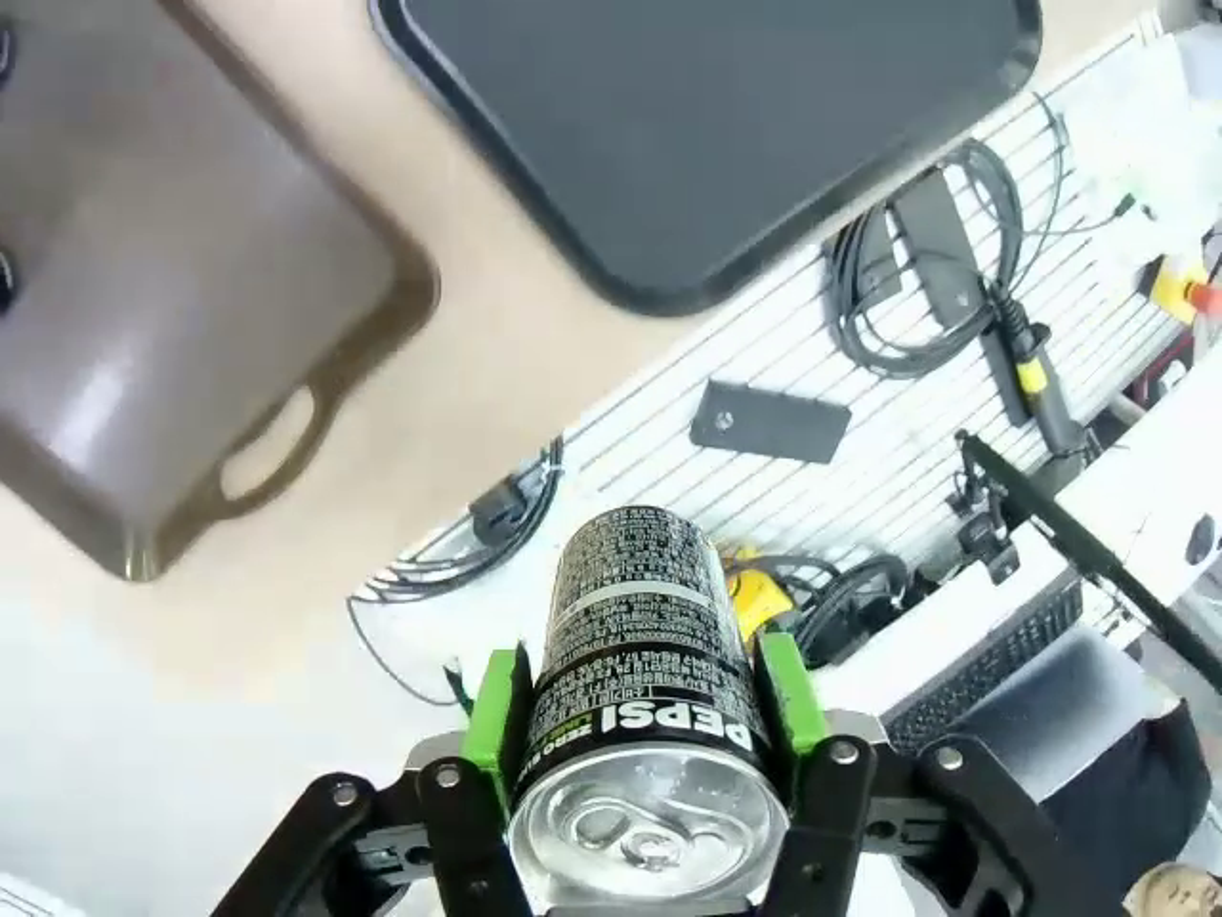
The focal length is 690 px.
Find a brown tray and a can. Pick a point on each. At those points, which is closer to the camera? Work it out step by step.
Brown tray: at (210, 277), depth ≈ 29.3 cm
Can: at (646, 801), depth ≈ 10.2 cm
Compare the depths: 10.2 < 29.3
Answer: can
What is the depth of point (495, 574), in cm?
60.2
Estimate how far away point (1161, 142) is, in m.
0.529
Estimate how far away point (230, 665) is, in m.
0.440
